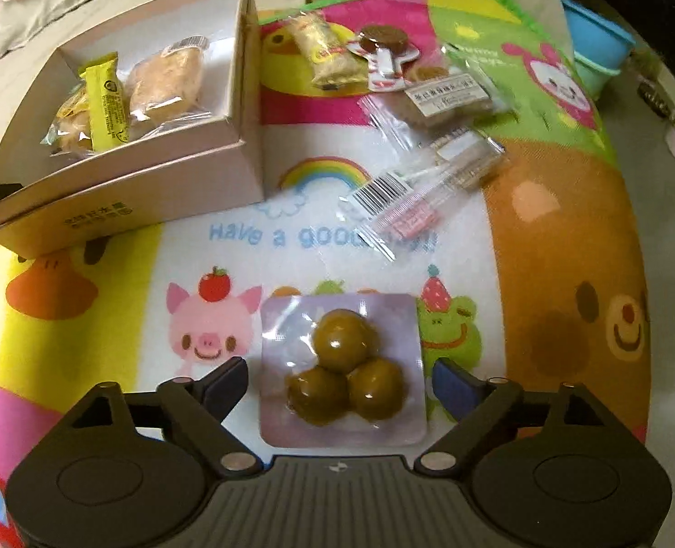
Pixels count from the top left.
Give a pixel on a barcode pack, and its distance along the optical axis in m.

(406, 198), 0.19 m

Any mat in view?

Yes.

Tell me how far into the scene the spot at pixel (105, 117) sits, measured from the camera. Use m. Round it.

0.17

